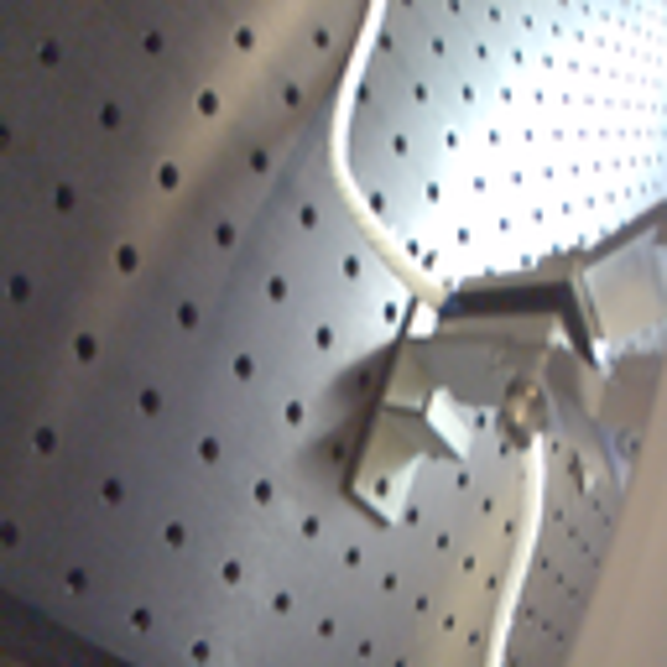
> What's the z-distance of the point seen at <398, 440> from the camera in centimeters? Reply in plain English.
The point seen at <398, 440> sits about 22.7 centimetres away.
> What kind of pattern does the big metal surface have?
It is covered in a regular grid of small dark round holes.
> Which is closer: point <91, 497>, point <273, 544>? Reply in plain English.
That's point <91, 497>.
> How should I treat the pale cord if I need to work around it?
Move it gently, without tugging or kinking it.
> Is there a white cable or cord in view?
Yes, a white cord runs through the scene.
